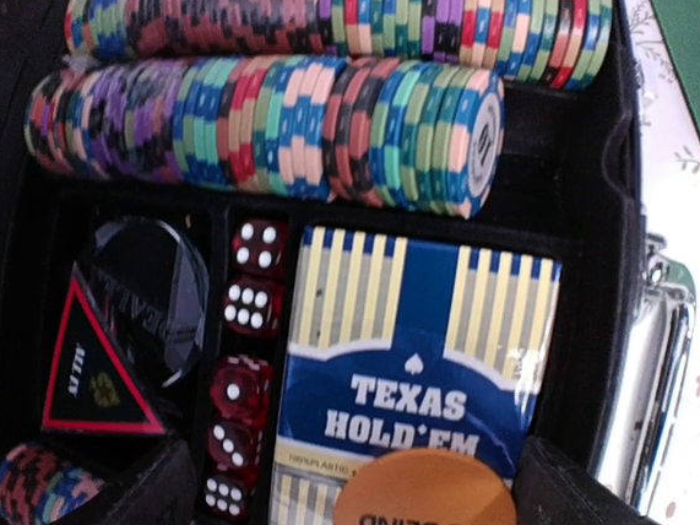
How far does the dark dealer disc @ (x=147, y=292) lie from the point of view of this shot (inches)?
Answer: Depth: 5.1 inches.
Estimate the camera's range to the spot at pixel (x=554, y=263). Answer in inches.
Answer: Its depth is about 3.7 inches.
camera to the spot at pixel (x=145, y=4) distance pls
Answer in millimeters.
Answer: Roughly 104 millimeters from the viewpoint.
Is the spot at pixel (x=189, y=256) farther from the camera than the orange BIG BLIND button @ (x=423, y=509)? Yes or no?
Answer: yes
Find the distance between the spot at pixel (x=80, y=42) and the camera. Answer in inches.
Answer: Approximately 4.5 inches.
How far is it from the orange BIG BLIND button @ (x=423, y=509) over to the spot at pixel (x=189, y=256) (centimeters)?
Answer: Around 10.1 centimeters.
